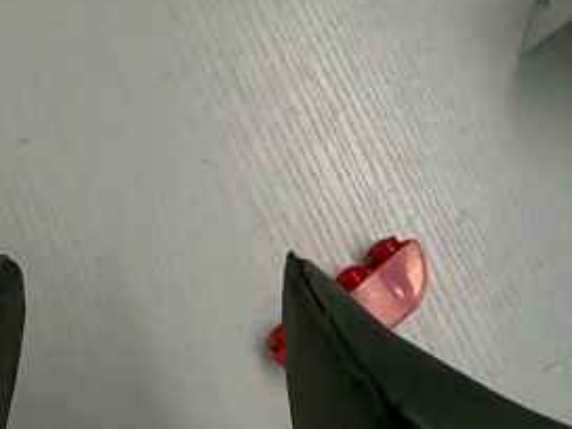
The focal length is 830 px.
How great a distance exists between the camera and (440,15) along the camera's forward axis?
0.333 m

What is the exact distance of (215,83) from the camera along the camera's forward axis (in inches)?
12.75

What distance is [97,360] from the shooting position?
1.022ft

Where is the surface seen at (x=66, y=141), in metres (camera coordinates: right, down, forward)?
(-0.087, -0.029, 0.318)

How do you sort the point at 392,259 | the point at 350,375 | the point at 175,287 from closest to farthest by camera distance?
the point at 350,375, the point at 392,259, the point at 175,287

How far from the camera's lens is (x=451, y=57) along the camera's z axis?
0.331m

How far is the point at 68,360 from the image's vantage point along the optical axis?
311 mm

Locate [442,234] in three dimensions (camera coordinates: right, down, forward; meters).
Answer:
(0.059, 0.007, 0.325)

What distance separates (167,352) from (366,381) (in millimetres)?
231

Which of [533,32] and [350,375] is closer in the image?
[350,375]

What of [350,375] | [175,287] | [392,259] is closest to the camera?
[350,375]

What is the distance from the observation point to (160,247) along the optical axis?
317mm

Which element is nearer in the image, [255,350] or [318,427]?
[318,427]

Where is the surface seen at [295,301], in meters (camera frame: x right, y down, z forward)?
(0.001, 0.014, 0.137)

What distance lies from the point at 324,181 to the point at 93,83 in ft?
0.325

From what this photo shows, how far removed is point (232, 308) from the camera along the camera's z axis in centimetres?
31.7

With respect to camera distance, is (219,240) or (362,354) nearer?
(362,354)

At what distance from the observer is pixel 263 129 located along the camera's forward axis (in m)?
0.324

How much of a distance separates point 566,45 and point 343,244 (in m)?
0.118

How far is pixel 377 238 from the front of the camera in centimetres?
32.3

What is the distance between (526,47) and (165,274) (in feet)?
0.541

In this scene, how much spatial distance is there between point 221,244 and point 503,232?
108mm
